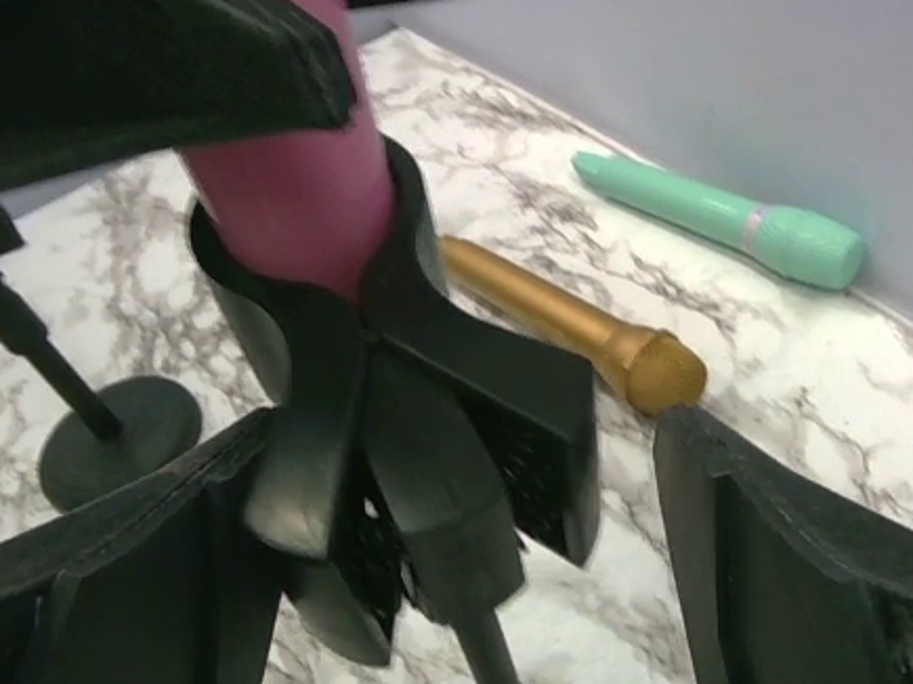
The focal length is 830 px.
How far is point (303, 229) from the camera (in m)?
0.133
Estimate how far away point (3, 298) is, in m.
0.455
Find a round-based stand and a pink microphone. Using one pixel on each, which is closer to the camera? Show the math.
Round-based stand: pixel (80, 468), depth ≈ 53.1 cm
Pink microphone: pixel (294, 202), depth ≈ 13.0 cm
Comparison: 13.0 < 53.1
Closer to the camera: pink microphone
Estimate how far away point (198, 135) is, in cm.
10.6
